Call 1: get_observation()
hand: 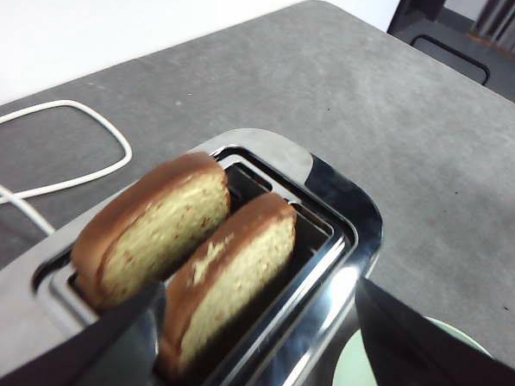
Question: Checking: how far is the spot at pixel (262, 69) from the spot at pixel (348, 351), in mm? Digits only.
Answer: 524

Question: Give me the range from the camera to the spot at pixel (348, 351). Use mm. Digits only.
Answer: 400

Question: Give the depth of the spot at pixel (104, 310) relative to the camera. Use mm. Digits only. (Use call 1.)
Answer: 213

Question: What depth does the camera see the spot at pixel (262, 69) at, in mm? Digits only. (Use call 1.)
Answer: 736

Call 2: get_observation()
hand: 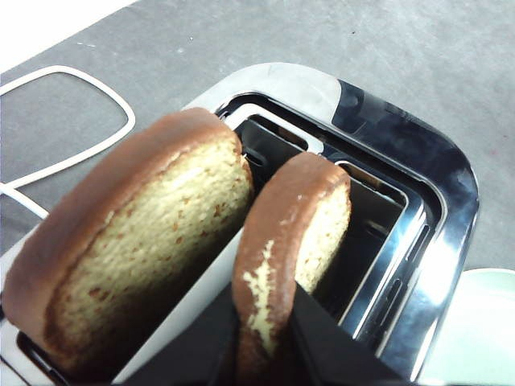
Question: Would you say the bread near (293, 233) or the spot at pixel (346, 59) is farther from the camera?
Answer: spot at pixel (346, 59)

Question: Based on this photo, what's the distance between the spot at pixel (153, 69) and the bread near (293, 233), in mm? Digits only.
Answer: 458

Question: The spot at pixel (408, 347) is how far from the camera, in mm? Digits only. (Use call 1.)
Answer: 84

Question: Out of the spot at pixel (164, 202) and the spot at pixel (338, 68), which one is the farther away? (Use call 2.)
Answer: spot at pixel (338, 68)

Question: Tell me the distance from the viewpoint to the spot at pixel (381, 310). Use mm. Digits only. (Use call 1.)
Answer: 97

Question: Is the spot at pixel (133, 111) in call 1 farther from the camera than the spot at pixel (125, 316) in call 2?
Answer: yes

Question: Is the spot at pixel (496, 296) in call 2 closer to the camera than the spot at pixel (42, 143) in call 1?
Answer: yes

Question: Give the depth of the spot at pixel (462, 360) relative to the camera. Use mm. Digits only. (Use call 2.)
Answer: 307

